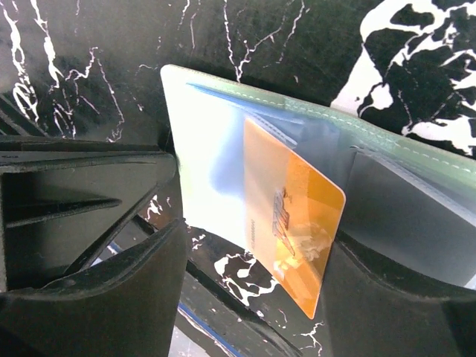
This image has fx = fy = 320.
### If this shot were printed on clear film and looked at from the front, would the blue strip @ column 208, row 330 appear on the left or right of the orange card @ column 294, row 200?
Left

### After a horizontal flip of the picture, which one should I tell a viewer is the leftmost, the orange card @ column 294, row 200 or the blue strip @ column 208, row 330?
The orange card

### If this were one lens of a stereo pair, which would show the larger disparity between left and right images: the orange card @ column 294, row 200 or the blue strip @ column 208, row 330?
The orange card

